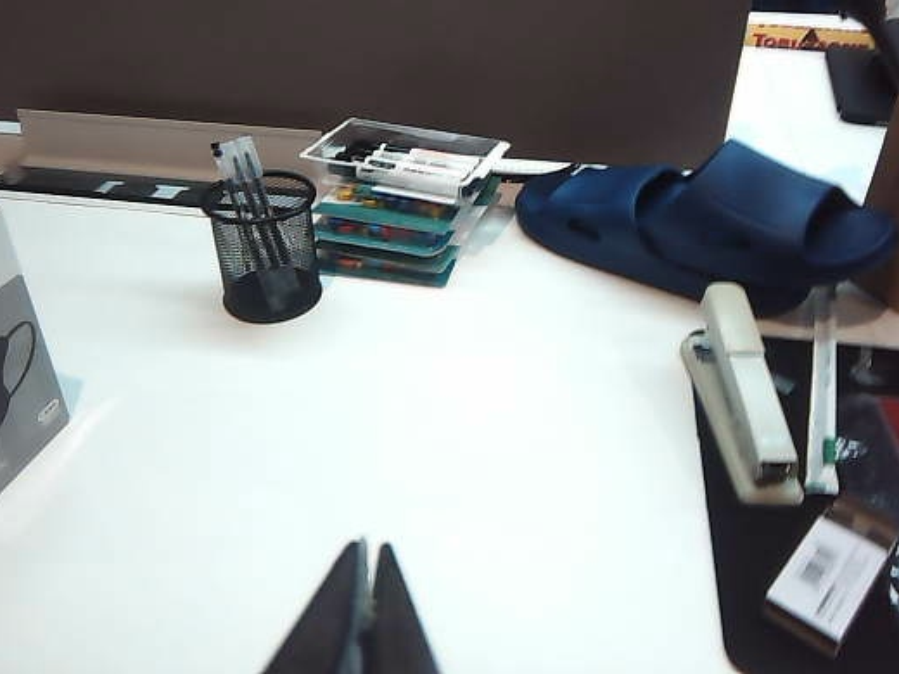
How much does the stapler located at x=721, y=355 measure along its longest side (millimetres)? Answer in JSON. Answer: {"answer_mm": 148}
